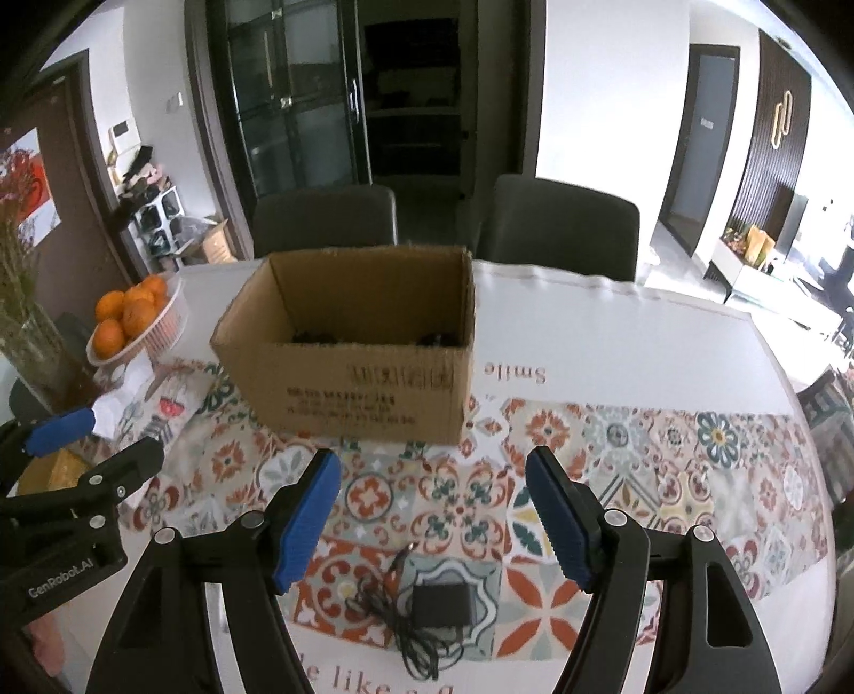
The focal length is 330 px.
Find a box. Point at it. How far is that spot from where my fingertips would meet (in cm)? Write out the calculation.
Where the fingertips would meet: at (434, 458), depth: about 12.9 cm
Box: at (378, 386), depth: about 26.8 cm
Forward = object depth - fingertip depth = 26.8 - 12.9 = 13.9 cm
Right of the fingertips: about -4.5 cm
Down from the fingertips: about -2.1 cm
Distance = sqrt(forward^2 + right^2 + down^2) = sqrt(13.9^2 + (-4.5)^2 + (-2.1)^2) = 14.8 cm
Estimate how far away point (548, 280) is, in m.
0.55
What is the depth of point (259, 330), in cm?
33.8
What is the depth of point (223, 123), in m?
1.06
